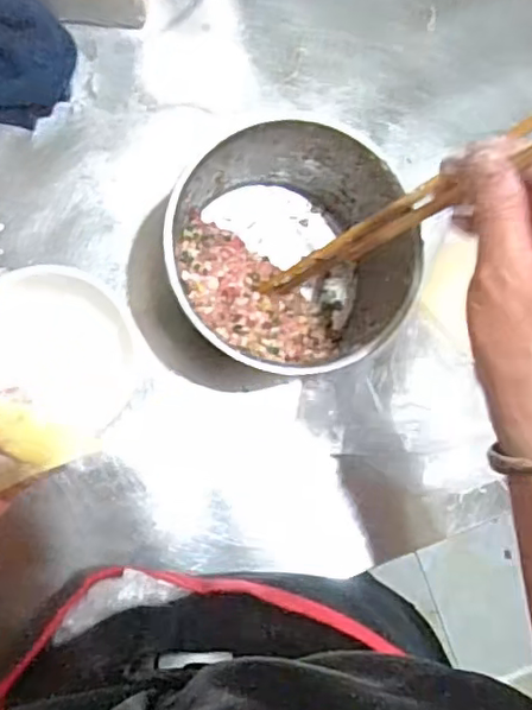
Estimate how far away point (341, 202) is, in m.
0.44
